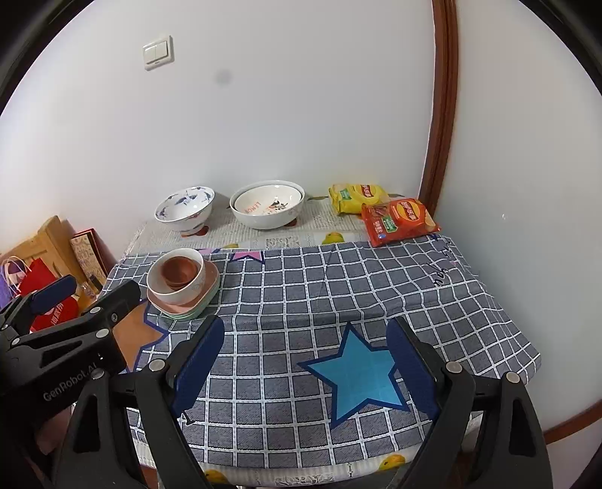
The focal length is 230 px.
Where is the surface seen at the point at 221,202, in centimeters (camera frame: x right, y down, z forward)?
(-26.7, -17.0, 68.7)

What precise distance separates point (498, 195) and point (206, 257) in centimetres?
74.1

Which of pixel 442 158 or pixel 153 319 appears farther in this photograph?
pixel 442 158

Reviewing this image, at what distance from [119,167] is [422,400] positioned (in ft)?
2.841

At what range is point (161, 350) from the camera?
332 millimetres

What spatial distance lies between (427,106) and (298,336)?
2.429 ft

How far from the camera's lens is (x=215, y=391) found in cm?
28.7

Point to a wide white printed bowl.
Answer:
(267,208)

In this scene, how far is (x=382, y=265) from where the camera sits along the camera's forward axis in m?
0.476

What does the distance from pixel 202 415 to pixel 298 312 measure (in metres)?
0.239

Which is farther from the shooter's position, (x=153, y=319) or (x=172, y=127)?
(x=172, y=127)

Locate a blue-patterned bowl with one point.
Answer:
(184, 210)

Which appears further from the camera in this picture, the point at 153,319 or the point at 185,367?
the point at 153,319

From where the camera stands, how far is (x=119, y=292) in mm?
106

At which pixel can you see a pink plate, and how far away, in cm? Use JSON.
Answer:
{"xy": [210, 280], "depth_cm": 40.9}

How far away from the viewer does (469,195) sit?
1.772ft

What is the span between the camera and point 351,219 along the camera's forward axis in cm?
61.6

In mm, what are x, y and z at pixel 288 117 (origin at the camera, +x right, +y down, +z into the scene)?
(-48, -377, 548)

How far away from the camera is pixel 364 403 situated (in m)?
0.276

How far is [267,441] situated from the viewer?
0.237m
